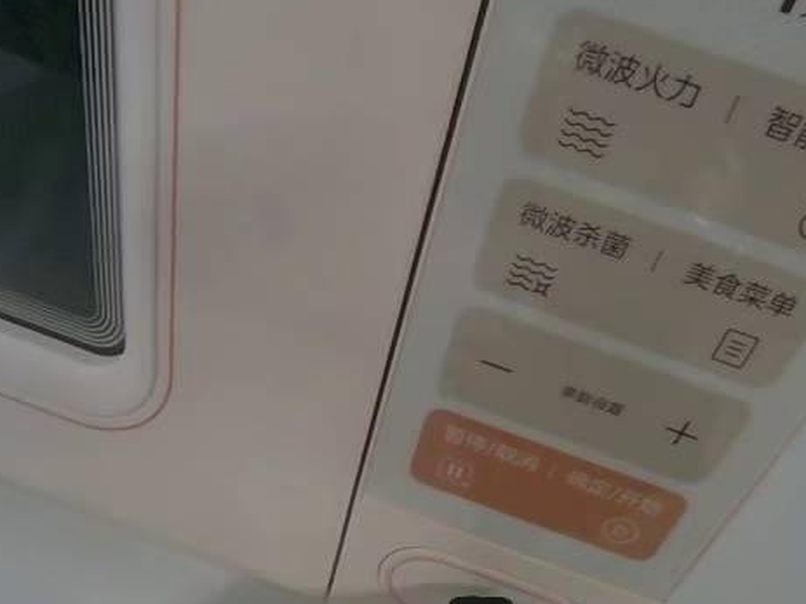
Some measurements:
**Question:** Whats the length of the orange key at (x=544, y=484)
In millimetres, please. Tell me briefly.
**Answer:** End to end, the orange key at (x=544, y=484) spans about 59 millimetres.

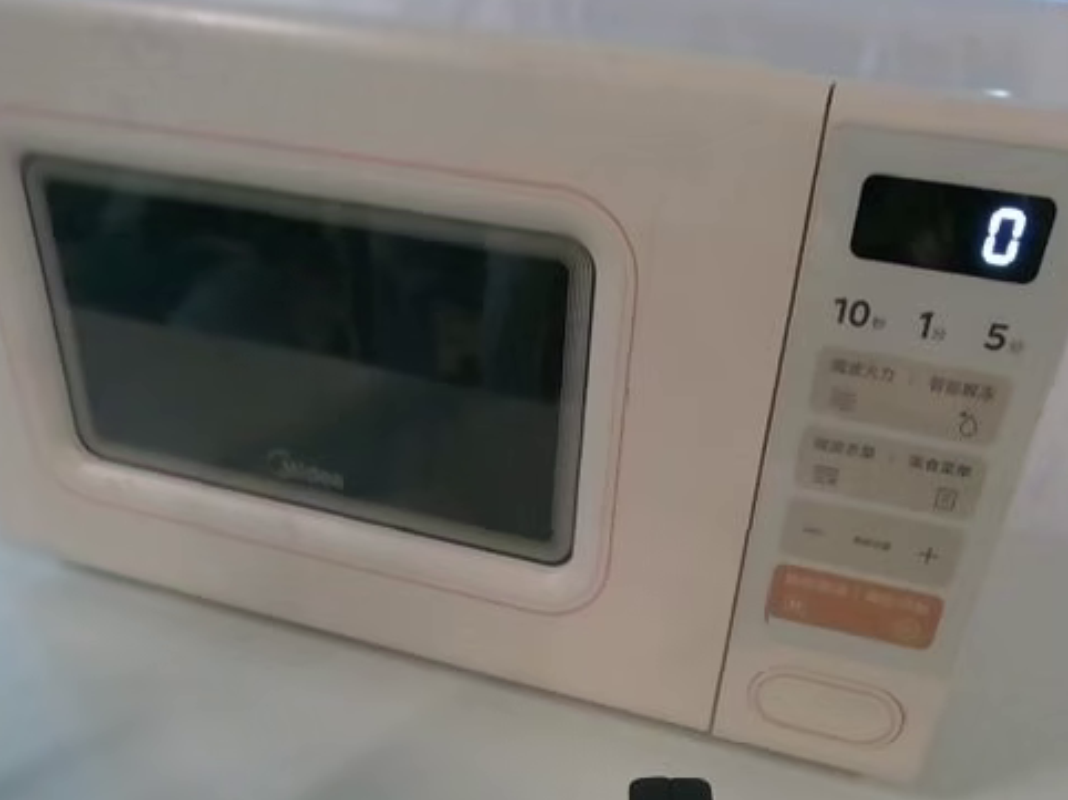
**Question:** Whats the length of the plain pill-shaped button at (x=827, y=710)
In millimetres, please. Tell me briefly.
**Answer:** End to end, the plain pill-shaped button at (x=827, y=710) spans about 57 millimetres.

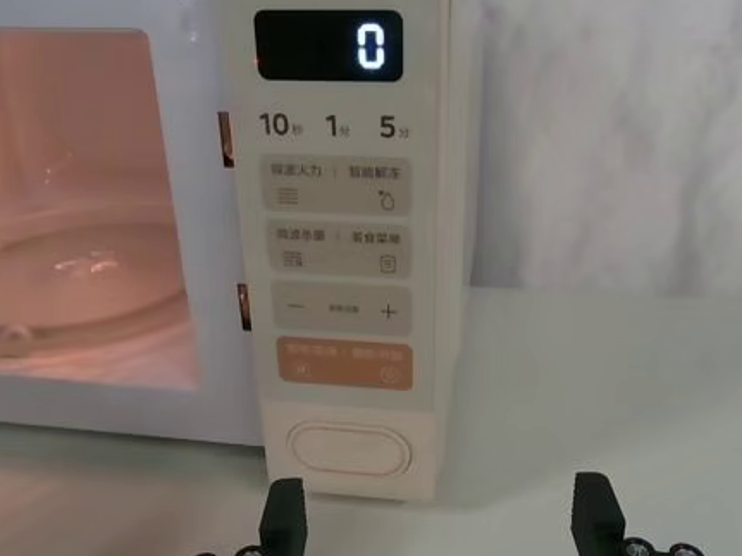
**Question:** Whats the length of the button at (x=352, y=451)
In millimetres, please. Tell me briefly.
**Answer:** End to end, the button at (x=352, y=451) spans about 56 millimetres.

